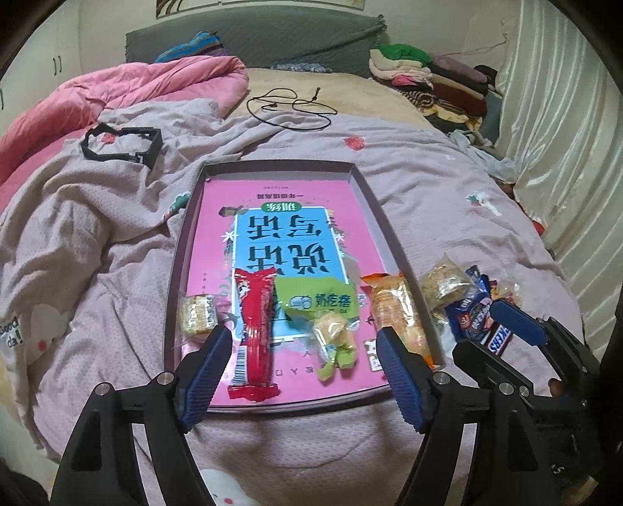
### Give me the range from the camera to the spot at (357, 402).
0.166 meters

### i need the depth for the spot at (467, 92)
1.109 meters

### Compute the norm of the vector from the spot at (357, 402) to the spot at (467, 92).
2.022 meters

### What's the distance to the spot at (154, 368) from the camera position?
0.167 meters

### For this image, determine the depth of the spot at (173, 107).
0.390 meters

